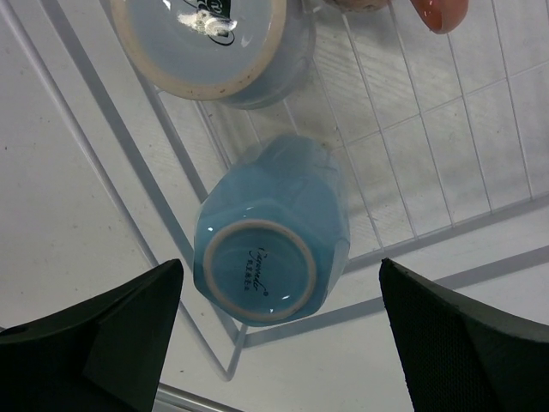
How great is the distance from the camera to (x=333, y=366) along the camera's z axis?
0.352 meters

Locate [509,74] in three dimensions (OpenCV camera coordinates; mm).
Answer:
(164, -99, 240)

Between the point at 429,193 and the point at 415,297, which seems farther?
the point at 429,193

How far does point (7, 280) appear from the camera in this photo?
35.8 cm

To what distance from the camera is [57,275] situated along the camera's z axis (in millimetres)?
348

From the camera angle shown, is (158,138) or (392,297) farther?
(158,138)

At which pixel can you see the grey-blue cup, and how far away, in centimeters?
(215, 44), 12.9 centimeters

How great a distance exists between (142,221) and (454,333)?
0.951 feet

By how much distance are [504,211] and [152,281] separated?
28.1 cm

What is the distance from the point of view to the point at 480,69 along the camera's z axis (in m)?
0.241

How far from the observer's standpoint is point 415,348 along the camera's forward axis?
0.106 m

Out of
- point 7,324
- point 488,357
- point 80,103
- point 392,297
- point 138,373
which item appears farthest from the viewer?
point 7,324

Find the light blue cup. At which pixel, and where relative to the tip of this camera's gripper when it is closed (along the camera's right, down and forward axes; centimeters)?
(270,236), offset (-0.3, -0.8, -1.7)

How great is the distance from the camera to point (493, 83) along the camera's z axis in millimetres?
243

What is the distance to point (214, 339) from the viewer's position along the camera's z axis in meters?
0.356

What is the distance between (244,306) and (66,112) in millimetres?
251

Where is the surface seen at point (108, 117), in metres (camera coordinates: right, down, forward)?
(-0.089, -0.048, 0.173)

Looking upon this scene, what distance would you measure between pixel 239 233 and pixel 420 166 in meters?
0.192

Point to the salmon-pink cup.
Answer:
[437,13]

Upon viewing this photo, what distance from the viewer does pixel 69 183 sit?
0.309 metres
